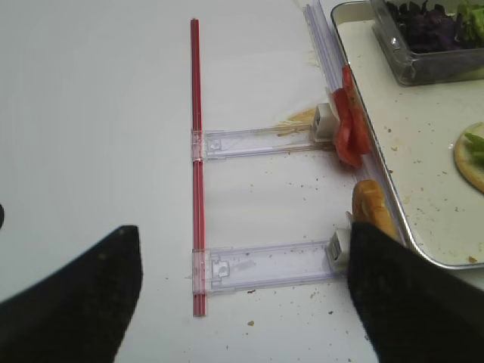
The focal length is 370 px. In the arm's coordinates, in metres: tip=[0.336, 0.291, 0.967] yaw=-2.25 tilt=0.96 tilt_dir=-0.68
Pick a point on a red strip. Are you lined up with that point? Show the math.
Red strip: pixel (196, 150)
Spot straight below the gripper: (243, 347)
Error right in the image: about -0.050 m
Error up in the image: about 0.194 m
Image right, in the arm's axes = (cos(yaw), sin(yaw)) = (cos(-2.25), sin(-2.25)) = (-0.628, -0.778)
Image up, in the arm's axes = (-sin(yaw), cos(yaw)) = (0.778, -0.628)
Move = error right * image right + error up * image up = -0.050 * (-0.628, -0.778) + 0.194 * (0.778, -0.628) = (0.182, -0.083) m
Target = tip + move = (0.336, 0.291) + (0.182, -0.083) = (0.518, 0.208) m
Length of the move = sqrt(0.182^2 + (-0.083)^2) = 0.200 m
Lined up (within 0.02 m)? 0.200 >= 0.02, so no
